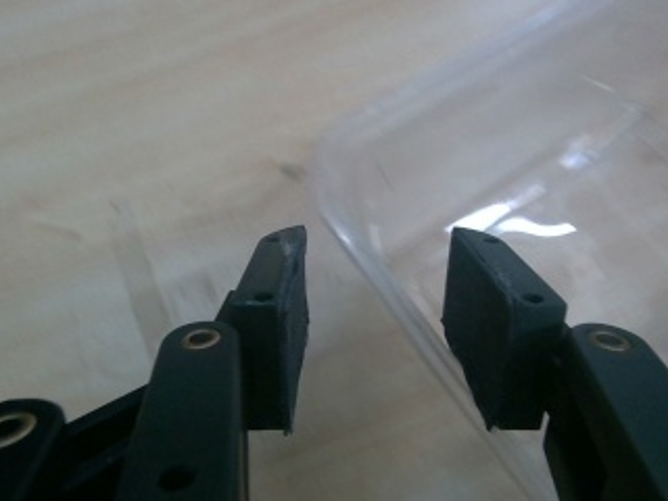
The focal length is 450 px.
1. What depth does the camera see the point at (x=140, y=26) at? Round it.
8 inches.
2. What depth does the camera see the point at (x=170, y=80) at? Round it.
7 inches.
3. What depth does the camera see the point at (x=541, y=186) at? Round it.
7 inches.
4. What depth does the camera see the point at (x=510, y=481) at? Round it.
5 inches.
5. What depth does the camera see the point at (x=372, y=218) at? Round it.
6 inches.
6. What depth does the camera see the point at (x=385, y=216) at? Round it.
6 inches.
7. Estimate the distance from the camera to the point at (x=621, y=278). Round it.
6 inches.
